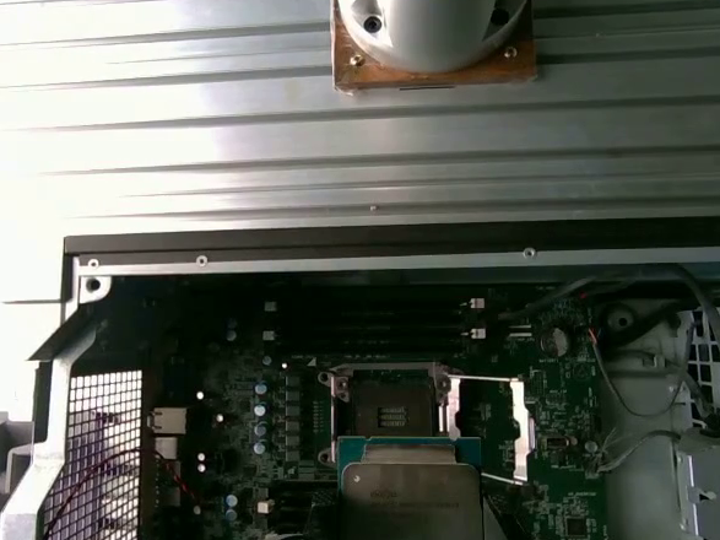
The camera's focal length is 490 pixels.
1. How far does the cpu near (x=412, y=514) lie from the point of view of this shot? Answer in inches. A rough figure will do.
Looks like 6 inches.
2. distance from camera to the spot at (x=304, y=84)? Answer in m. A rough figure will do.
Roughly 0.40 meters from the viewpoint.
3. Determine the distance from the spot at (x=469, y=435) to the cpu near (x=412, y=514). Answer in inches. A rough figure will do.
Best guess: 8 inches.
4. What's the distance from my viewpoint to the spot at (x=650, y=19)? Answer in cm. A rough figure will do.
Somewhere near 39 centimeters.
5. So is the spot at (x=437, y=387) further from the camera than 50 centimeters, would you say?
no
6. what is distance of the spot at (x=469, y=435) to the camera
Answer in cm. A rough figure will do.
The depth is 33 centimeters.
